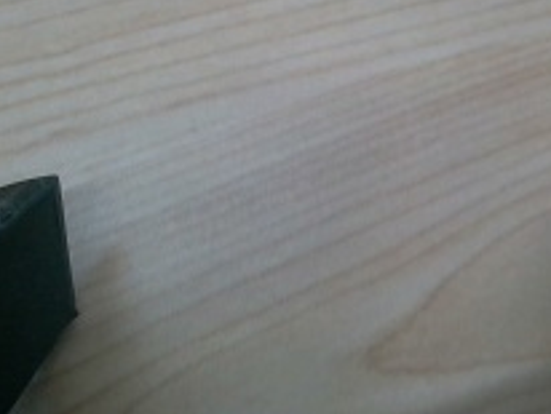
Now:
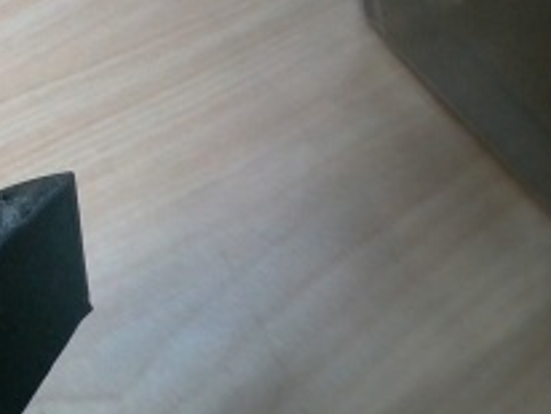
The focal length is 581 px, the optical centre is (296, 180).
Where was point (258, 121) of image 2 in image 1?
out of view
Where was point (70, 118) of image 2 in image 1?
out of view
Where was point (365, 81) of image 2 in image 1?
out of view
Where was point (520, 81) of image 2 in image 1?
out of view
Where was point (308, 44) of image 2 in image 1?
out of view
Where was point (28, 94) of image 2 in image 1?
out of view
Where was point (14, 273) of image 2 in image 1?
on the gripper
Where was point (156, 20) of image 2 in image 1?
out of view
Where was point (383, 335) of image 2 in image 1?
out of view
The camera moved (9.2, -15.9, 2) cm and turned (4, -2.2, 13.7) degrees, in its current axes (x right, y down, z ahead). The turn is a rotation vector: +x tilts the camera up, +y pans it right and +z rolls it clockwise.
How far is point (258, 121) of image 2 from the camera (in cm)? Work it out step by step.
Match in image 1: out of view, so can't triangulate
Estimated depth ≈ 16.5 cm
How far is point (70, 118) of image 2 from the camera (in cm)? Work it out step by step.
Match in image 1: out of view, so can't triangulate
Estimated depth ≈ 17.5 cm
